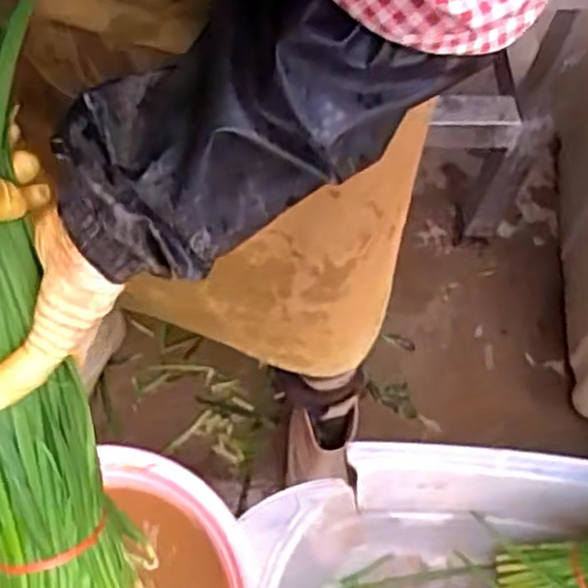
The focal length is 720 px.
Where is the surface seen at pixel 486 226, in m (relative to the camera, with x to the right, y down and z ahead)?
(0.314, -0.111, 1.227)

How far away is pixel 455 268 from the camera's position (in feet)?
4.128

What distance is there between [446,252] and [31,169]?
0.952m

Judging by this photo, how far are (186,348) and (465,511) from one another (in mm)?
472

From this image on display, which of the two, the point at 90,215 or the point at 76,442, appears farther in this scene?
the point at 76,442

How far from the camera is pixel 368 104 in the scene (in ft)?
1.137

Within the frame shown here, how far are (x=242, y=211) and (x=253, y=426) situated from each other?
74.7cm

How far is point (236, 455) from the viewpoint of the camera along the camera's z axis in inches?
41.65

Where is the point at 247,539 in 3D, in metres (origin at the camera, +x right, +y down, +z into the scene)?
(-0.055, 0.284, 0.840)

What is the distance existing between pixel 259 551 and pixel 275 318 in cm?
30.9

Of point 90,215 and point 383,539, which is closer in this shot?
point 90,215

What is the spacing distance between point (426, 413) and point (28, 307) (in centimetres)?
80.5

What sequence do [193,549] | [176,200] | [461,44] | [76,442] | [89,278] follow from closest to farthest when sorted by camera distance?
[461,44] < [176,200] < [89,278] < [76,442] < [193,549]

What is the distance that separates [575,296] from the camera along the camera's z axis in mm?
1180

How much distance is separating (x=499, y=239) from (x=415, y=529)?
52.0cm

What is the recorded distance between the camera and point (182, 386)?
1.110 metres

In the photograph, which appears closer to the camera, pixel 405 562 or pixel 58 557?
pixel 58 557

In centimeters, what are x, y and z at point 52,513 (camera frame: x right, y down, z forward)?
(-15.2, 13.8, 44.5)

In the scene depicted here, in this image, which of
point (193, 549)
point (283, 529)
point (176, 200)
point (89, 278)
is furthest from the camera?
point (193, 549)

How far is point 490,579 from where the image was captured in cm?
98.7

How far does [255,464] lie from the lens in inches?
41.54

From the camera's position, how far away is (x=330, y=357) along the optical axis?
2.433ft

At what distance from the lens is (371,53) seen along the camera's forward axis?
0.311m
